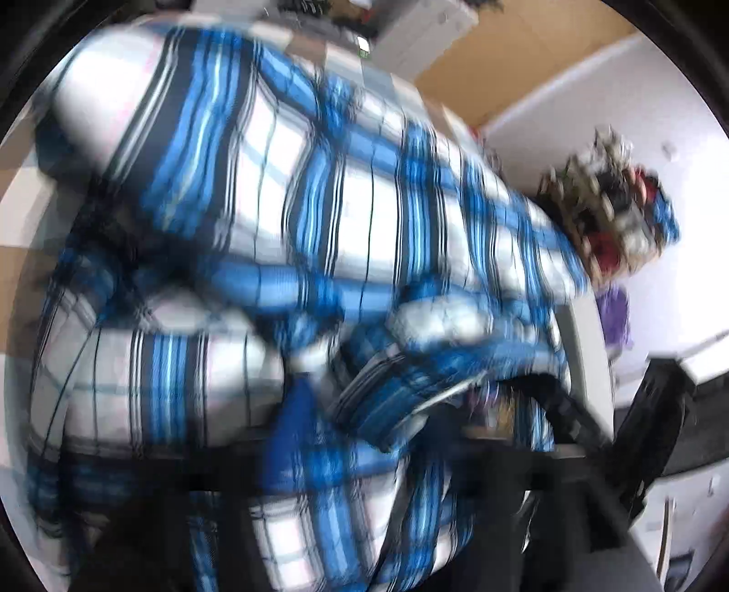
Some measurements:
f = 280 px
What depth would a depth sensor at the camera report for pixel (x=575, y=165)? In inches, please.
Roughly 42.1 in
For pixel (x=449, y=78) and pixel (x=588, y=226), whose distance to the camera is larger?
Pixel (x=449, y=78)
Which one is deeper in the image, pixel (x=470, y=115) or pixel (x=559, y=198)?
Pixel (x=470, y=115)
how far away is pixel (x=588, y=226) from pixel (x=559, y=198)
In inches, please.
Roughly 9.5 in
